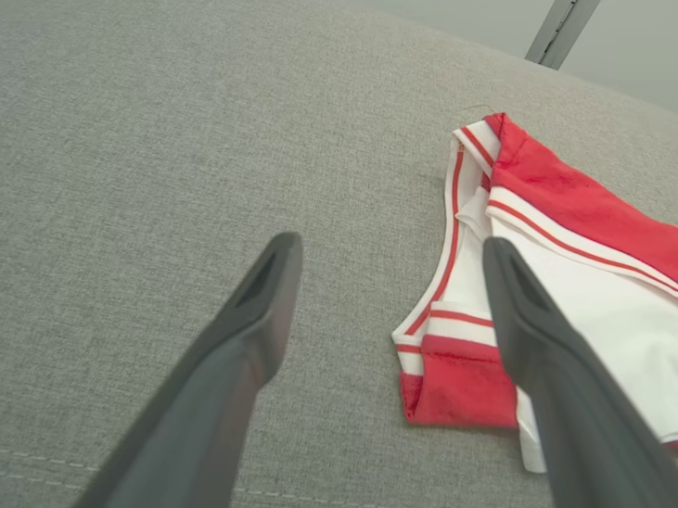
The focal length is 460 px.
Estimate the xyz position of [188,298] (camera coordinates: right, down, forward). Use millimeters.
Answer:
(-67, 20, 211)

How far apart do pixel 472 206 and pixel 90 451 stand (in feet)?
0.715

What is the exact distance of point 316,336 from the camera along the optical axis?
213 mm

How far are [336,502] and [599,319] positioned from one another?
0.153 metres

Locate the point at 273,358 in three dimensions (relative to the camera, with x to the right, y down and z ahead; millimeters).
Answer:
(-12, 19, 86)

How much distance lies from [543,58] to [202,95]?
78.3cm

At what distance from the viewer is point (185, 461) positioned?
63 millimetres

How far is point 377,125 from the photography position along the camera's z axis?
0.308m

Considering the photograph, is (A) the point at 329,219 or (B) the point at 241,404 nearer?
(B) the point at 241,404

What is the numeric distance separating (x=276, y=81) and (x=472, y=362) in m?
0.231

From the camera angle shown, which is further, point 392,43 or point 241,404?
point 392,43

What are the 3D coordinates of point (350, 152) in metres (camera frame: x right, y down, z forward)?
(0.008, -0.065, 0.285)

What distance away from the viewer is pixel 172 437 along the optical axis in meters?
0.064

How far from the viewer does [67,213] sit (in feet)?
0.725

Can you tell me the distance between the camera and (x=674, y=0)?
2.334ft

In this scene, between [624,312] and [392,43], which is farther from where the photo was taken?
[392,43]

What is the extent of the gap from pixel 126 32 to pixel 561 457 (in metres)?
0.367

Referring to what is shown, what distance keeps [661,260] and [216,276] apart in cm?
25.1

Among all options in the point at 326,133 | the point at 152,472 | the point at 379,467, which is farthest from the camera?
the point at 326,133

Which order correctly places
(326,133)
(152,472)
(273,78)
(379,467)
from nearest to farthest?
(152,472) → (379,467) → (326,133) → (273,78)

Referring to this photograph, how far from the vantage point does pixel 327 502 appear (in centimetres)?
19.1

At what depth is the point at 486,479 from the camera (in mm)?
202

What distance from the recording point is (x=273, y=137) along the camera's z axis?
27.8 centimetres
